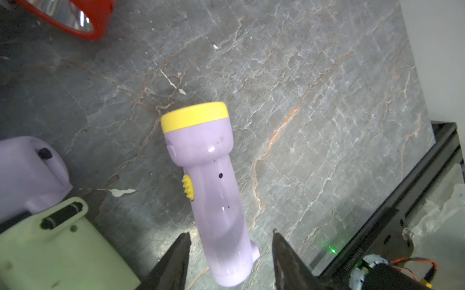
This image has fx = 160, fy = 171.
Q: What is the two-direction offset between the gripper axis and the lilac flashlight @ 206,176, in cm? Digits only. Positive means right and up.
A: (-1.6, +2.4)
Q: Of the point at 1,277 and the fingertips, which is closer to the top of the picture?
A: the fingertips
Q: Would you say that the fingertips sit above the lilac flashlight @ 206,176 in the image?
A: no
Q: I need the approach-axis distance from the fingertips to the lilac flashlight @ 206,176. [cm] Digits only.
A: 2.4
